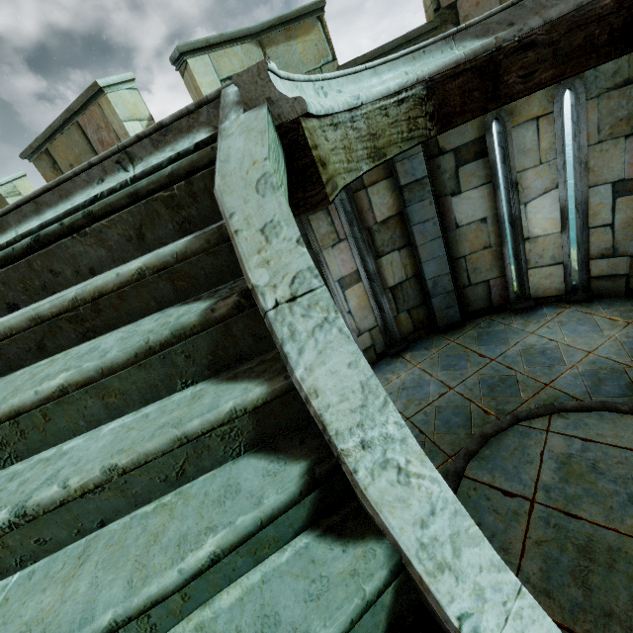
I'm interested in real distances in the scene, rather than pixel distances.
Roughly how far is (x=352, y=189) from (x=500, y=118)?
98.4 inches

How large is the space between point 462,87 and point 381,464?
9.84 ft

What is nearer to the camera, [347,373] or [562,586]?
[347,373]

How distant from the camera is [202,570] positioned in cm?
104

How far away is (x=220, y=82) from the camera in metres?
4.26

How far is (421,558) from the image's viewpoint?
1000mm

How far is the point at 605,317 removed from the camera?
536cm

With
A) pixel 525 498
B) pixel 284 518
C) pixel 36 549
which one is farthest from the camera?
pixel 525 498

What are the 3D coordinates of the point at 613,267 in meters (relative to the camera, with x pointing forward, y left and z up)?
(5.43, -5.10, 0.84)

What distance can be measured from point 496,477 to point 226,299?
4188 millimetres

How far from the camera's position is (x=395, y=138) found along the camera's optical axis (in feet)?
8.30

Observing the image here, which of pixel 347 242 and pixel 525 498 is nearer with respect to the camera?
pixel 525 498

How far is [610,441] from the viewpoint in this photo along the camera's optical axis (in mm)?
3736

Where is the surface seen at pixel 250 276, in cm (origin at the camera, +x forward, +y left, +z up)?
(124, 26, 16)

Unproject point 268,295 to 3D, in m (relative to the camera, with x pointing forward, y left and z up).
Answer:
(1.22, 0.18, 0.08)

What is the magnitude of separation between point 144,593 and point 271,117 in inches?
74.5

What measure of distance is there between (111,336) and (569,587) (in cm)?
424

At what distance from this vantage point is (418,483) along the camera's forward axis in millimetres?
1068

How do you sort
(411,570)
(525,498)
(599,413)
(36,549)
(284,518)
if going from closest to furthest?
(411,570), (284,518), (36,549), (525,498), (599,413)

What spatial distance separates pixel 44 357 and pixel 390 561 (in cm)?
181

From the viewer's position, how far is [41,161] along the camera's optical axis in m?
5.06

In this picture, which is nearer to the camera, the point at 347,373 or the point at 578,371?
the point at 347,373

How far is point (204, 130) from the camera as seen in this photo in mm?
1687
